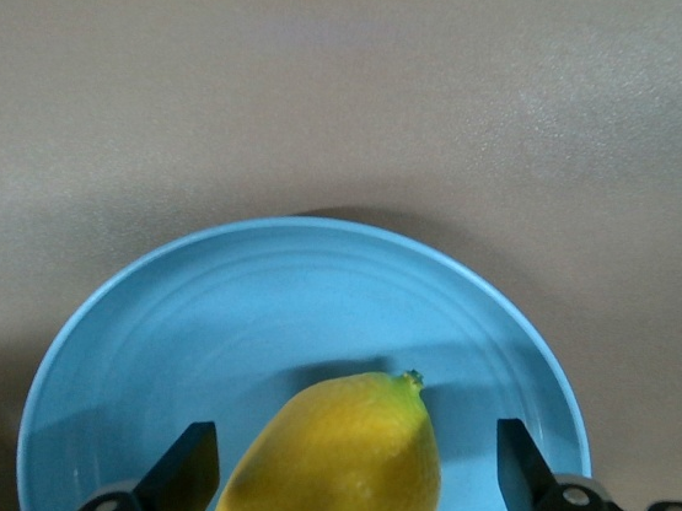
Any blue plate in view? Yes
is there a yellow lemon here Yes
